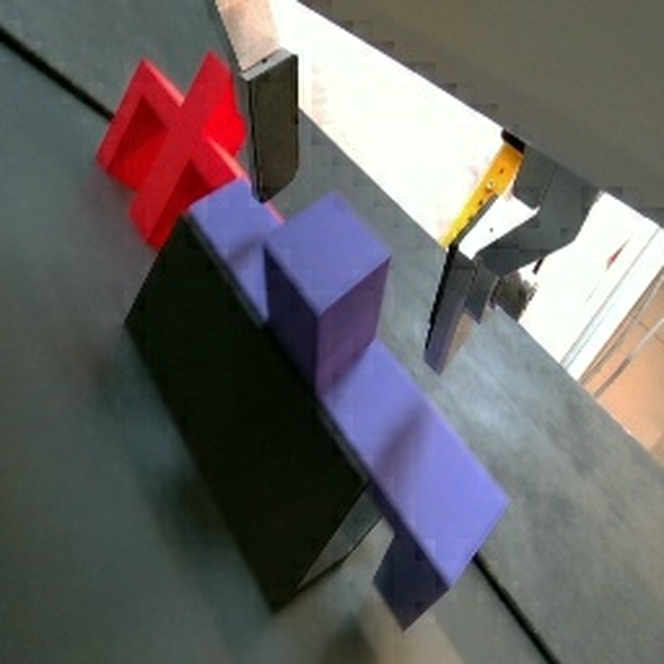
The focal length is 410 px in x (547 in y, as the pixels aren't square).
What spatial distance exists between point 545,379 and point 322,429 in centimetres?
35.3

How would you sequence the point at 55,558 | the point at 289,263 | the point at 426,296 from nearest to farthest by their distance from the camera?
the point at 55,558
the point at 289,263
the point at 426,296

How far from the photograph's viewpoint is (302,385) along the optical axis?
0.15 metres

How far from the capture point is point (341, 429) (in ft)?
0.46

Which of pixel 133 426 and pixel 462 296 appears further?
pixel 133 426

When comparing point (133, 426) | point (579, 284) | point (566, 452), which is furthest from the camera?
point (579, 284)

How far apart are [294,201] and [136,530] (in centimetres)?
42.6

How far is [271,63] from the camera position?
13.8 centimetres

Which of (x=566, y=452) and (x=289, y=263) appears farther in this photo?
(x=566, y=452)

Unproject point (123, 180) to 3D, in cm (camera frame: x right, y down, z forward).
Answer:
(-15.8, -9.1, 31.7)

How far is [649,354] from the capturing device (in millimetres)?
1678

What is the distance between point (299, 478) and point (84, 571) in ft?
0.22

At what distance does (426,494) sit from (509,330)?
0.35m

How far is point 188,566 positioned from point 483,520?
3.67 inches

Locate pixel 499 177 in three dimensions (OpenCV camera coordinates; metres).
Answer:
(0.225, -0.151, 0.518)

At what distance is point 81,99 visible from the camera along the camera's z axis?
38.2 cm

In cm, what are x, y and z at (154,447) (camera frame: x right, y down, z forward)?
(-6.3, 3.1, 15.0)

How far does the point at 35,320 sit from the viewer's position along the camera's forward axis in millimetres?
149

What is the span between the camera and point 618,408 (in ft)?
5.55

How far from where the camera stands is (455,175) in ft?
1.86

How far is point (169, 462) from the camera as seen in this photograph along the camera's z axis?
151 mm

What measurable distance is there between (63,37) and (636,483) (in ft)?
1.96

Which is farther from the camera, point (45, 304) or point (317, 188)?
point (317, 188)
